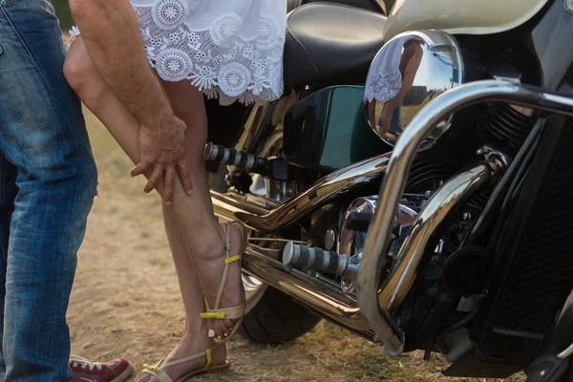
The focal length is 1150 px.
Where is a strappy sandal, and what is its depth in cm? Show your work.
Position in the image: (227, 264)
Endpoints: (222, 343), (236, 222)
Size in pixels = sqrt((236 - 222)^2 + (343 - 222)^2) = 122 px
Real size ≈ 21.5 cm
Depth = focal length * real size / size in pixels = 1150 * 21.5 / 122 = 202.7 cm
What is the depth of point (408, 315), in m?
1.714
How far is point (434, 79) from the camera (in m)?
1.684
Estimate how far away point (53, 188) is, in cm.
186.5
